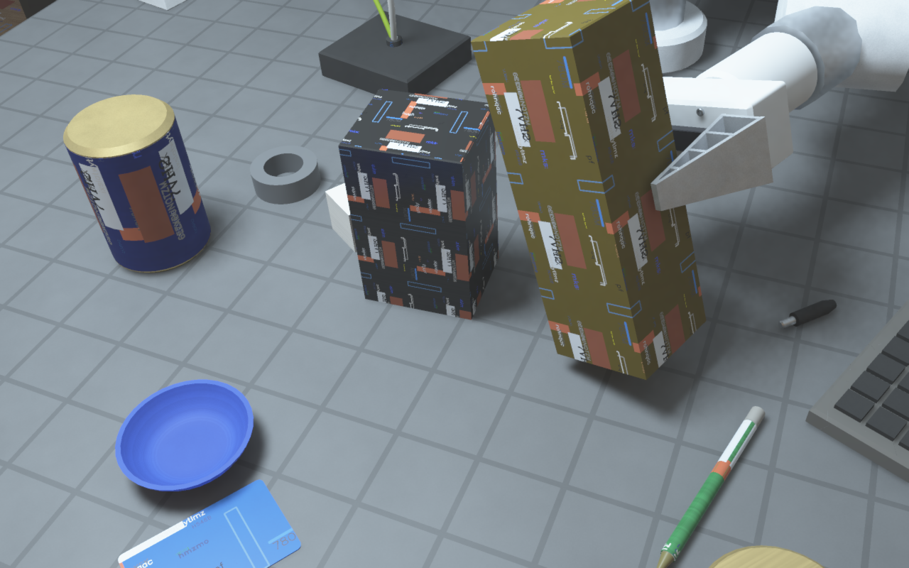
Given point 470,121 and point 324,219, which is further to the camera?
point 324,219

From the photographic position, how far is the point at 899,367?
0.520 meters

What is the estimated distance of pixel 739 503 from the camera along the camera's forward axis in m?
0.479

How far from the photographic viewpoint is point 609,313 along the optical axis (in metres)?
0.491

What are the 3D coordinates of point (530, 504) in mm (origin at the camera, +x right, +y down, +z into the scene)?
(42, 122, 485)

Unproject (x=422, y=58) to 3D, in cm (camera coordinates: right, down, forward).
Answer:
(-2.9, -20.5, 79.7)

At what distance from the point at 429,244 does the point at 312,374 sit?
0.113 meters

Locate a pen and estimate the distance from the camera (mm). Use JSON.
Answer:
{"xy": [710, 488], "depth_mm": 477}

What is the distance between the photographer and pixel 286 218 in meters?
0.683

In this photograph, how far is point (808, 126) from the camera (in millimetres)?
734

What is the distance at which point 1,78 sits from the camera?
2.854 ft

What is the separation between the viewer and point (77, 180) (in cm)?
73.5

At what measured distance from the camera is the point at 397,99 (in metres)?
0.555

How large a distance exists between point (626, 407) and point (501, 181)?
242 mm

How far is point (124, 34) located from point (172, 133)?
0.399 m

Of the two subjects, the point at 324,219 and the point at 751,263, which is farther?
the point at 324,219

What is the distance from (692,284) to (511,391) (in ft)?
0.418

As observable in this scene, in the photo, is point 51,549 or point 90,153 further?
point 90,153
